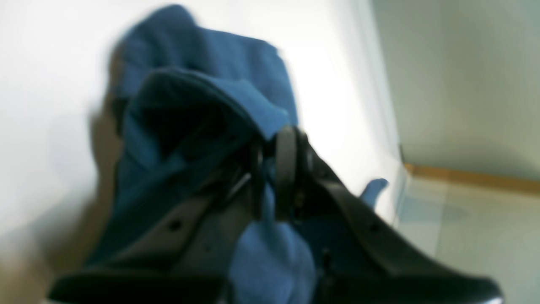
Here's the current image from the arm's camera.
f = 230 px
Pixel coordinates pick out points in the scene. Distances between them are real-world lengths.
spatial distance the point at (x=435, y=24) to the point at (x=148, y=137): 45.3 centimetres
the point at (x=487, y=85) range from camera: 39.8 centimetres
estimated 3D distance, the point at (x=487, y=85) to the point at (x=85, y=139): 56.2 centimetres
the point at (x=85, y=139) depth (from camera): 12.4 centimetres
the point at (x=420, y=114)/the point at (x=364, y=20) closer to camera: the point at (x=364, y=20)
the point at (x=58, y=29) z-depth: 11.3 centimetres
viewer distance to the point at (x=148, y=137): 12.7 centimetres
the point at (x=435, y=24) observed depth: 36.5 centimetres
